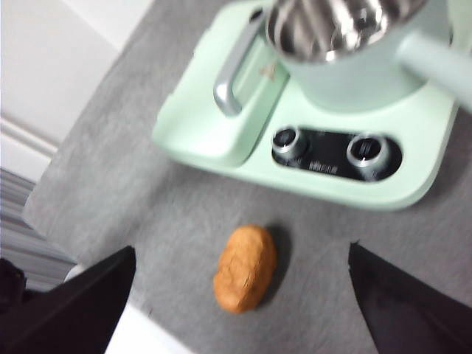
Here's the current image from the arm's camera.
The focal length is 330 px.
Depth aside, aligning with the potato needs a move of 0 centimetres right and 14 centimetres down.
